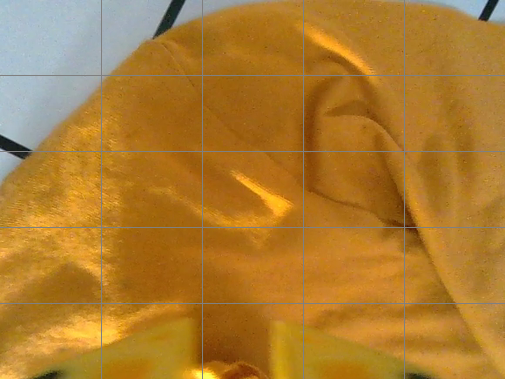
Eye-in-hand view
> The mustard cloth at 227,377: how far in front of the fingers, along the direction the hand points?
1.2 cm
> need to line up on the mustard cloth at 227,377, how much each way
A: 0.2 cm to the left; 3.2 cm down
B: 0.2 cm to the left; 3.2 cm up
A
